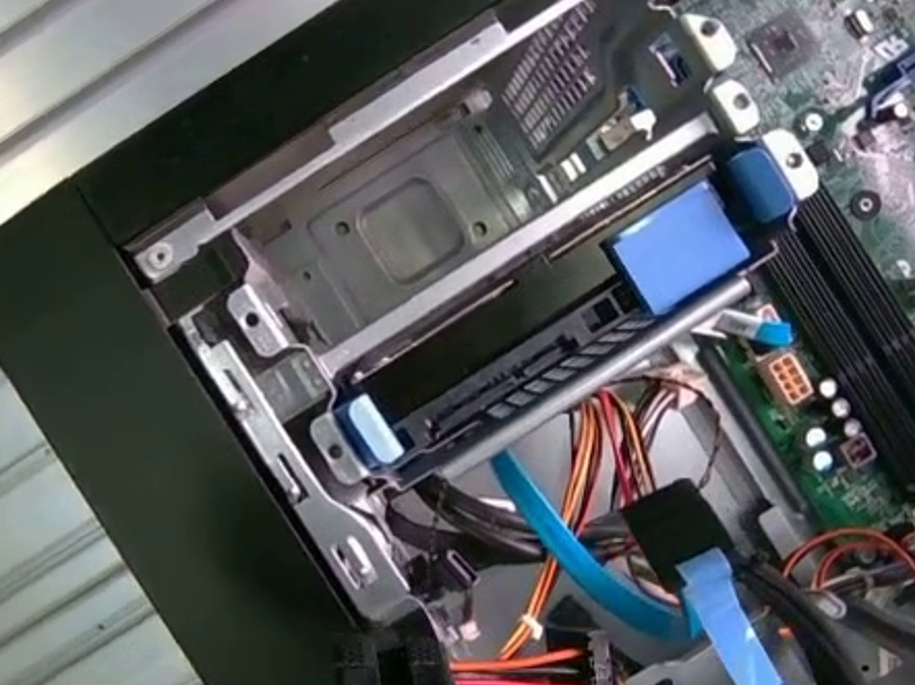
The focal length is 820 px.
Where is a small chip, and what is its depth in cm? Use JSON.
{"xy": [781, 44], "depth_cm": 32.4}
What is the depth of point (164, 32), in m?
0.352
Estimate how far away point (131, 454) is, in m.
0.178
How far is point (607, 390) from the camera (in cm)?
30.7
